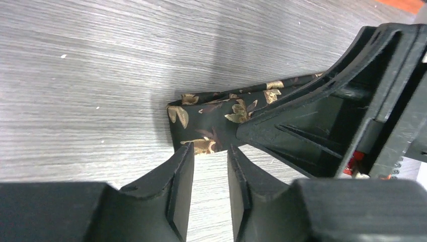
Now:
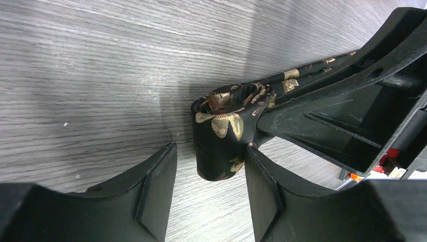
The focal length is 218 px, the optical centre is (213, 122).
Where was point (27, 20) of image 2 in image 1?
[83, 50]
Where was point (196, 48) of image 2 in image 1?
[184, 64]
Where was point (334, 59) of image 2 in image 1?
[323, 73]
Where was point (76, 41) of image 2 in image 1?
[106, 60]
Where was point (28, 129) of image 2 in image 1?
[78, 108]
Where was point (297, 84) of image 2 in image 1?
[279, 93]
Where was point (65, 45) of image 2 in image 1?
[100, 62]
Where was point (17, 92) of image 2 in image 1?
[75, 87]
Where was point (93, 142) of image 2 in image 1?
[112, 121]
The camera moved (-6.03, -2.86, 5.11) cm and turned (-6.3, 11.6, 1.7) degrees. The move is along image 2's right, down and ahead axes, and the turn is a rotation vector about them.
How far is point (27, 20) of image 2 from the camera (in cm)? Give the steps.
In image 1: (83, 50)
Lens distortion: small
Corrected for the turn = (83, 50) rotated by (6.3, -11.6, -1.7) degrees = (2, 13)
Parallax in x = 2 - 27 = -25 px
Pixels from centre = 2 - 213 = -211 px
Depth = (focal length * move right - pixels from centre * move ahead) / parallax = (218 * (-6.03) - (-211) * 5.11) / (-25) = (-1314.54 - (-1078.21)) / (-25) = -236.33 / (-25) = 9.5 cm
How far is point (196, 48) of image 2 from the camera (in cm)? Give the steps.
In image 1: (184, 64)
Lens distortion: small
Corrected for the turn = (184, 64) rotated by (6.3, -11.6, -1.7) degrees = (133, 35)
Parallax in x = 133 - 196 = -63 px
Pixels from centre = 133 - 213 = -80 px
Depth = (focal length * move right - pixels from centre * move ahead) / parallax = (218 * (-6.03) - (-80) * 5.11) / (-63) = (-1314.54 - (-408.8)) / (-63) = -905.74 / (-63) = 14.4 cm
